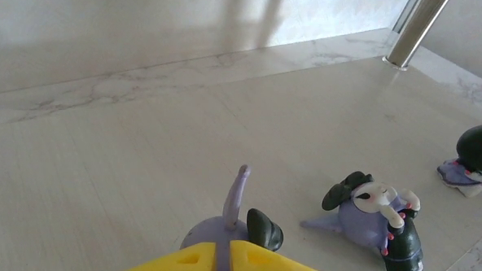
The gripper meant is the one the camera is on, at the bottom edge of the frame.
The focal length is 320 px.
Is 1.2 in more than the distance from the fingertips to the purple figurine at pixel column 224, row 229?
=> yes
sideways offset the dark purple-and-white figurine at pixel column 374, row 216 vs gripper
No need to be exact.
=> The lateral move that lines the hand up with the dark purple-and-white figurine at pixel column 374, row 216 is 7 cm to the right.
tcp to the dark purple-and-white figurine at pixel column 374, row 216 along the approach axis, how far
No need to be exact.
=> Only counting the approach direction, the dark purple-and-white figurine at pixel column 374, row 216 is forward of the fingertip plane by 6 cm.
